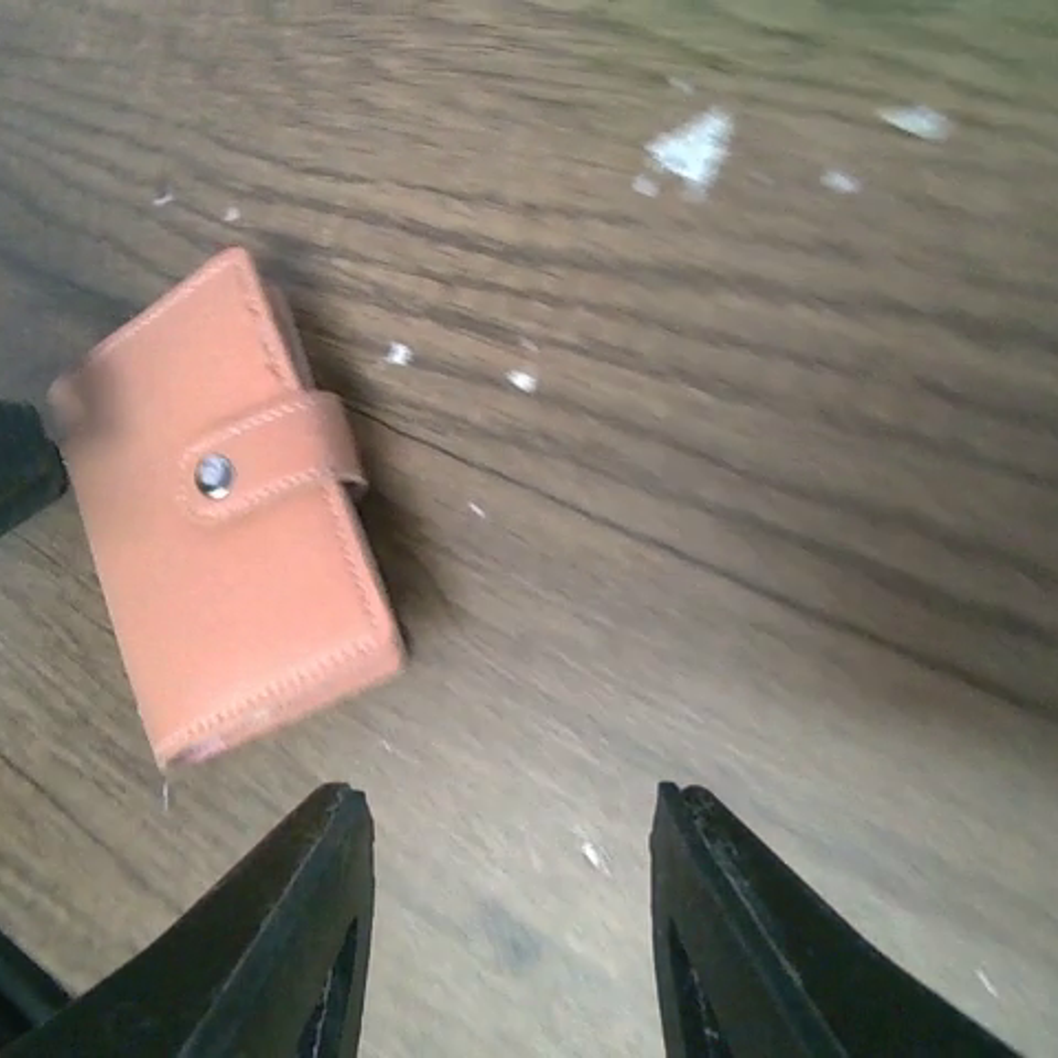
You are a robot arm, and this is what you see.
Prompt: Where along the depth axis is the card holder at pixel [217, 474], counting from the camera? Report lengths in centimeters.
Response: ~19.5 centimeters

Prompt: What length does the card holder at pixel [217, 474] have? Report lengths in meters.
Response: ~0.108 meters

